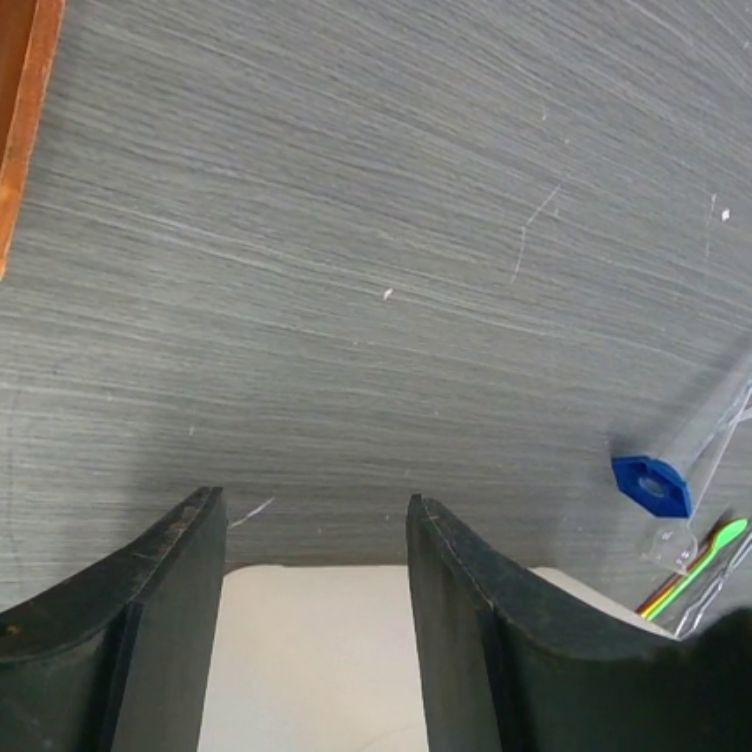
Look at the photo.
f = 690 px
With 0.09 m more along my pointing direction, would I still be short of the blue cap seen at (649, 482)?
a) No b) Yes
b
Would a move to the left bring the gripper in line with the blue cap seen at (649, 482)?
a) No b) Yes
a
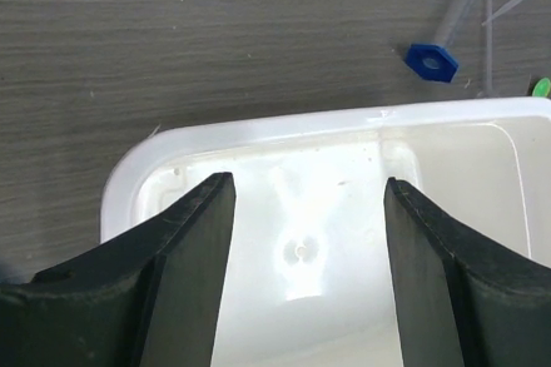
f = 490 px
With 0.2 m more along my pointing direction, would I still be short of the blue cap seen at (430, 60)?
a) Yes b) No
a
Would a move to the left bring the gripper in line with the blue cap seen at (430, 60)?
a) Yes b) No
b
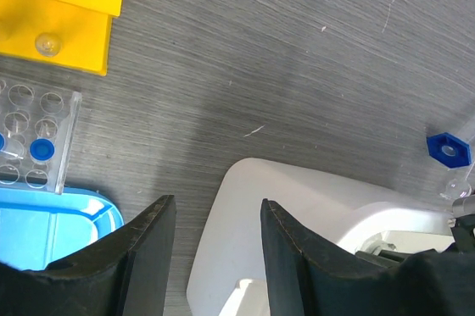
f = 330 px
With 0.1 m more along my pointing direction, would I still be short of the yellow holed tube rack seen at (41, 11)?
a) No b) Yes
b
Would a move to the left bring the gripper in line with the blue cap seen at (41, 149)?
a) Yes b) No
a
